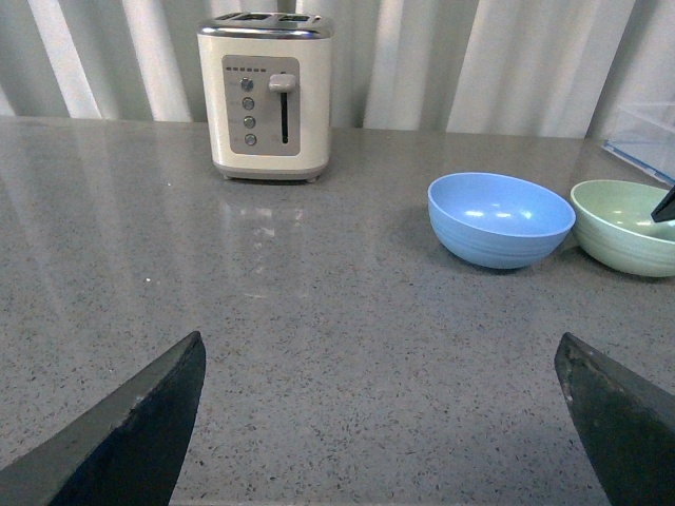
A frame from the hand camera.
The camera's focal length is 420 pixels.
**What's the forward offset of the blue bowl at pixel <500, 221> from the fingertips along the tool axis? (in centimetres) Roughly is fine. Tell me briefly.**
32 centimetres from the fingertips.

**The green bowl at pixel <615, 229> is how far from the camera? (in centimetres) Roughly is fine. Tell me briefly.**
Close to 36 centimetres.

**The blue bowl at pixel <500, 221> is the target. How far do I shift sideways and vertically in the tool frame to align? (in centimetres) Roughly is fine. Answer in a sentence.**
The in-plane displacement from the gripper axis to the blue bowl at pixel <500, 221> amounts to 16 centimetres to the right and 12 centimetres down.

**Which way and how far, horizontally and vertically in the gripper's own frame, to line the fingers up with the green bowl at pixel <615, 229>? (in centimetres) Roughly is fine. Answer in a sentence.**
Move 23 centimetres to the right and 9 centimetres down.

